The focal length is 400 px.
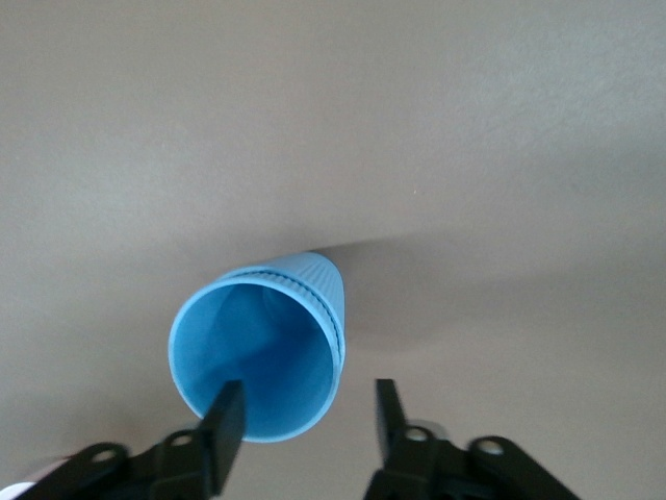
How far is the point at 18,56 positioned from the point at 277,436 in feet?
1.11

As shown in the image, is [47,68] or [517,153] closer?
[517,153]

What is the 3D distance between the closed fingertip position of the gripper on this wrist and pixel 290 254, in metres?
0.14

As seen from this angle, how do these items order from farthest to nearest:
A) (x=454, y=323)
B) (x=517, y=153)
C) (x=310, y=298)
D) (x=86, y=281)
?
(x=86, y=281)
(x=454, y=323)
(x=517, y=153)
(x=310, y=298)

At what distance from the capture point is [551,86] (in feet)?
0.84

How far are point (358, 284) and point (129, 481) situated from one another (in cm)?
21.5

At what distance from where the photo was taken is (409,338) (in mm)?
306

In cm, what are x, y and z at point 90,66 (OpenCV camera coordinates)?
(-18.2, -13.8, 29.6)

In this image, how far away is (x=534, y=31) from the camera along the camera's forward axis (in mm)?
251

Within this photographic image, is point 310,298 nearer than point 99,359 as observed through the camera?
Yes

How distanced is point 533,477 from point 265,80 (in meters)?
0.27

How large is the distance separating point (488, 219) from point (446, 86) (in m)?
0.09

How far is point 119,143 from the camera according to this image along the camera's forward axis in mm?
305

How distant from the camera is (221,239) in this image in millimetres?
310

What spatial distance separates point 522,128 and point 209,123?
217mm

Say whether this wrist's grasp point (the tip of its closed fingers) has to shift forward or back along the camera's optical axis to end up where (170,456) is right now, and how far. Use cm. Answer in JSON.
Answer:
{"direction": "back", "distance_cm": 5.8}

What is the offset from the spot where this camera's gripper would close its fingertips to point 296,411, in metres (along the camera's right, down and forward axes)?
(-0.007, 0.012, 0.016)

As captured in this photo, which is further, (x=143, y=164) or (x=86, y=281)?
(x=86, y=281)

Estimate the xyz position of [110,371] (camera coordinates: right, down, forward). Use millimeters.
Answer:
(-197, 105, 350)

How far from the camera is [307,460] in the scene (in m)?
0.34

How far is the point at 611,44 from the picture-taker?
0.807 feet

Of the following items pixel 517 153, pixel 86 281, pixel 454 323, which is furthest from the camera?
pixel 86 281

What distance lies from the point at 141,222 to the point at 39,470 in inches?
11.03

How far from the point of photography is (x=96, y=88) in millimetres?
299

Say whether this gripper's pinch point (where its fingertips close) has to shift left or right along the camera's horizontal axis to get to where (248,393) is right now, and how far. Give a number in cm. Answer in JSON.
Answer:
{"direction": "left", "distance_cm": 3.2}

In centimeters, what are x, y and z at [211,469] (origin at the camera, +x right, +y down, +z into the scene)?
(-3.7, 6.4, 11.8)

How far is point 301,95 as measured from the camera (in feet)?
0.92
